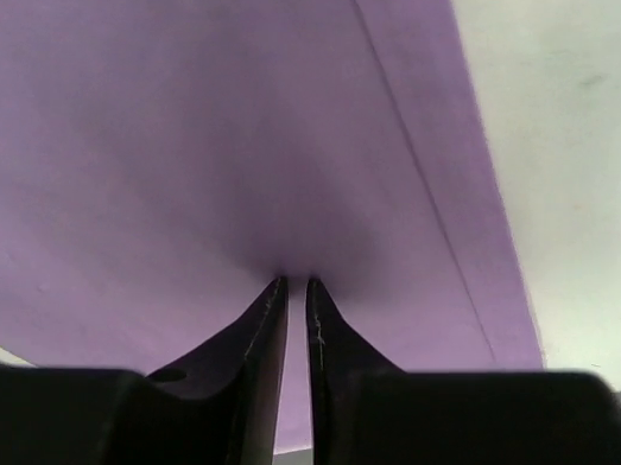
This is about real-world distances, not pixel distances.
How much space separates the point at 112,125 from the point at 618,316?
165 millimetres

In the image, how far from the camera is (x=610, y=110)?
9.7cm

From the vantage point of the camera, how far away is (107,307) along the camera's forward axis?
16.1cm

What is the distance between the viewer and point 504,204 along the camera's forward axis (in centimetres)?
11.7

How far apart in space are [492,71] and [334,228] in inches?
2.15

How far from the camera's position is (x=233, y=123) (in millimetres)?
104

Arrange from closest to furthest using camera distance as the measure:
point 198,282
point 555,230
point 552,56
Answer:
point 552,56 → point 555,230 → point 198,282

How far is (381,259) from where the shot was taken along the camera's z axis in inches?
5.27

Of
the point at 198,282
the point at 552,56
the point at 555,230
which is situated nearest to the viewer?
the point at 552,56

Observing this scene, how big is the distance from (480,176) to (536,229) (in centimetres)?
2.8

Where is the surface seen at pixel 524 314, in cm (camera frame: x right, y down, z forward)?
(7.1, 2.8, 15.3)

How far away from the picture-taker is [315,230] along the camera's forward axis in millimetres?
127

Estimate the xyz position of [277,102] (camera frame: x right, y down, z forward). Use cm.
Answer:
(-0.7, -2.8, 9.9)

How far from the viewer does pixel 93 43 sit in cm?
9.2

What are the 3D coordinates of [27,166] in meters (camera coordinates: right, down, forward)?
(-0.071, -0.016, 0.116)

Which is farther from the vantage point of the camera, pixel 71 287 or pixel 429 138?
pixel 71 287

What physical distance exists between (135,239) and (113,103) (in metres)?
0.04

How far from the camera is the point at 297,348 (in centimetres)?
17.5

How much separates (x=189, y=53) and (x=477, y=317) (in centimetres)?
11.9

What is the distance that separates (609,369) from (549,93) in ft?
0.46

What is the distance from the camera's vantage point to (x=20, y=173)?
4.64 inches

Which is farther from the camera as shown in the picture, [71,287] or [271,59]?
[71,287]

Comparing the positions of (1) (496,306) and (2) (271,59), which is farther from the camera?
(1) (496,306)
